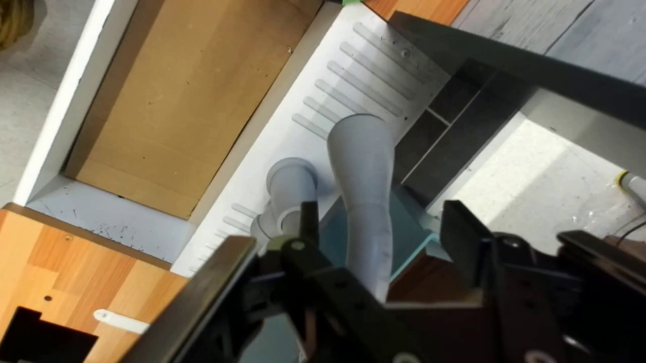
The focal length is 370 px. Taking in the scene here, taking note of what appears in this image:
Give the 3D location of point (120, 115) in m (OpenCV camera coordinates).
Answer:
(-0.218, -0.072, 0.400)

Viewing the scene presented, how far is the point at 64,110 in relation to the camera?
1.046 feet

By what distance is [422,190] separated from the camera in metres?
0.28

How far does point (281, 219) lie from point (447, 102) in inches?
6.63

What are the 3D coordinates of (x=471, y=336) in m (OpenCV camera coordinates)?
(0.035, 0.036, 0.086)

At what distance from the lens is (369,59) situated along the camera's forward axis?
31.3cm

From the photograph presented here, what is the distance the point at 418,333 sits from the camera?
8.4 centimetres

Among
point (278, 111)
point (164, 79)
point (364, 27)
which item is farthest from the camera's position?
point (164, 79)

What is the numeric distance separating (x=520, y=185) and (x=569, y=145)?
17.2 centimetres

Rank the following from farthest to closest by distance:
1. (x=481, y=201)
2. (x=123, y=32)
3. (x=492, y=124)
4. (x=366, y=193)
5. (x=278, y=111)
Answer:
(x=481, y=201), (x=123, y=32), (x=278, y=111), (x=492, y=124), (x=366, y=193)

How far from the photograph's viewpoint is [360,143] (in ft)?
0.59

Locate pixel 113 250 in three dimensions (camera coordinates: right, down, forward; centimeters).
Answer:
(-21.5, 7.1, 38.1)

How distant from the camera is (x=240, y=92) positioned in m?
0.41

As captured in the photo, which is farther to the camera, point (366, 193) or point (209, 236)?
point (209, 236)

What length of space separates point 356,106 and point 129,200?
306 mm

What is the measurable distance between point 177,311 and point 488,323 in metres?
0.08

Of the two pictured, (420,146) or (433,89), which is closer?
(420,146)

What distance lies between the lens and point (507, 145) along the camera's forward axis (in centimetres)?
104.5

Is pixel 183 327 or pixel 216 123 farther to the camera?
pixel 216 123

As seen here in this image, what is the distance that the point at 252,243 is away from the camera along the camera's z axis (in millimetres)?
120

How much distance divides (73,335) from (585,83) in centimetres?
53.0

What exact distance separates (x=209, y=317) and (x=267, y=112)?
0.29 meters

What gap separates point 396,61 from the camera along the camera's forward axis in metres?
0.32
